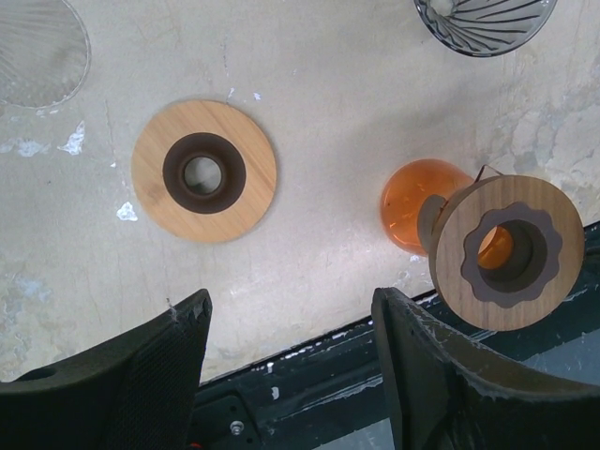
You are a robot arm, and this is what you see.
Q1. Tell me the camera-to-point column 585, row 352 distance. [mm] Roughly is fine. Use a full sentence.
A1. The z-distance from the camera to point column 585, row 352 is 420mm.

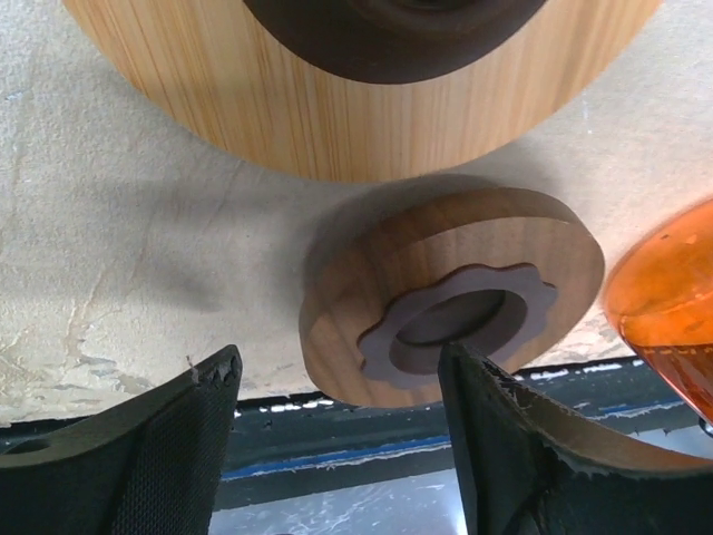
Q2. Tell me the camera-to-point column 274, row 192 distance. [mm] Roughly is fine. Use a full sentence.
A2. The z-distance from the camera to point column 274, row 192 is 129mm.

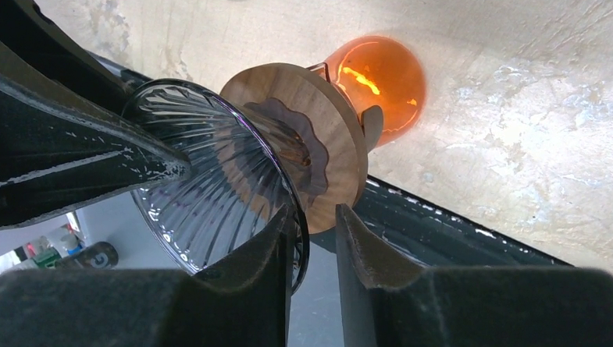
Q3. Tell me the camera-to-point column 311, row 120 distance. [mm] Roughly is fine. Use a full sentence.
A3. The z-distance from the camera to point column 311, row 120 is 168mm.

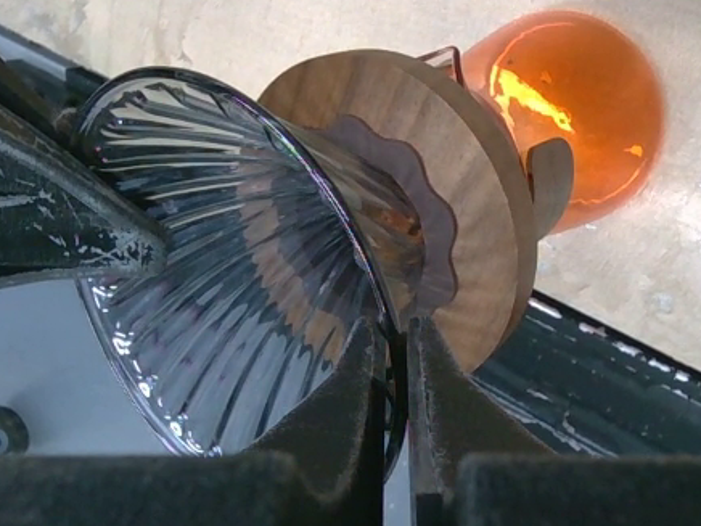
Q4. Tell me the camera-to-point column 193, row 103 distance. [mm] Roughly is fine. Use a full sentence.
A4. The z-distance from the camera to point column 193, row 103 is 161mm.

